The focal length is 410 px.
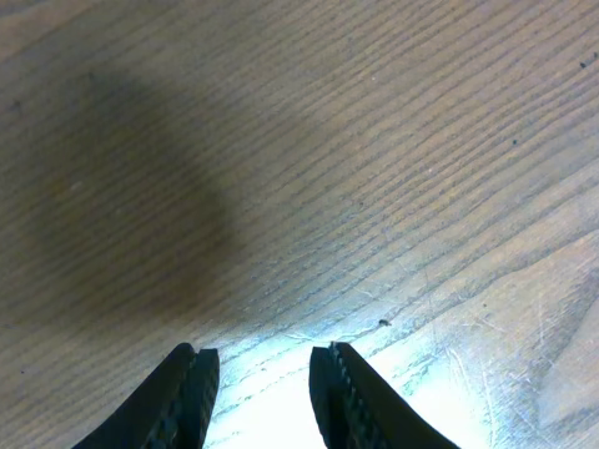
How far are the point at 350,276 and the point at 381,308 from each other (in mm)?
17

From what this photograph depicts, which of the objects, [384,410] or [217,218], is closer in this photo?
[384,410]

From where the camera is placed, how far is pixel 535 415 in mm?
163

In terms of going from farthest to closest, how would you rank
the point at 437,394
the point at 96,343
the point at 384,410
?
the point at 437,394
the point at 96,343
the point at 384,410

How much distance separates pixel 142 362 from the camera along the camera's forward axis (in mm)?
139

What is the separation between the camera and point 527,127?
0.546ft

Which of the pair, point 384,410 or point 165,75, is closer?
point 384,410

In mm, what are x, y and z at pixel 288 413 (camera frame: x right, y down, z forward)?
(-4, 69, 147)

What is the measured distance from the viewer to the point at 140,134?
0.14m

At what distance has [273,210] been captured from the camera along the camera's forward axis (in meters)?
0.15

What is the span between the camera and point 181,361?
3.15 inches

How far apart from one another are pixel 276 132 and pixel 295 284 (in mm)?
56

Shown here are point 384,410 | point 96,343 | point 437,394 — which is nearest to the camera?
point 384,410

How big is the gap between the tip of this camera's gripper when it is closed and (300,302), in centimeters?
5.5

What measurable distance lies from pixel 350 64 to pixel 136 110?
0.08 m

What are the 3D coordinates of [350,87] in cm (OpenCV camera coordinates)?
(1.9, -5.1, 15.5)

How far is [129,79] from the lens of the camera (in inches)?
5.55

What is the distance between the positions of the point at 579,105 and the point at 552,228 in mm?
51

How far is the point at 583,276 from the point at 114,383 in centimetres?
18.2

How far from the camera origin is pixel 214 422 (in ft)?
0.47

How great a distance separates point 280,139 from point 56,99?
0.08 meters

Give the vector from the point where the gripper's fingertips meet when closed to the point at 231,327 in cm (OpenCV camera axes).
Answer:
(-1.5, 0.3, 5.0)

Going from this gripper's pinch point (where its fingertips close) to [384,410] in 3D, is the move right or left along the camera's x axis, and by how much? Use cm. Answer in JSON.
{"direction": "right", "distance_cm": 2.2}

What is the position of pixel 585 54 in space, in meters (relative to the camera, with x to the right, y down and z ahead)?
(0.114, -0.068, 0.172)

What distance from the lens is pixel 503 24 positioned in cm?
16.6

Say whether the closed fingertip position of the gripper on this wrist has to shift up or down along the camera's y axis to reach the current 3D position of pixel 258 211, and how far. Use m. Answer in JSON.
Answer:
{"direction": "up", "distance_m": 0.039}

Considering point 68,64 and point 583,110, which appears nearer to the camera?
point 68,64
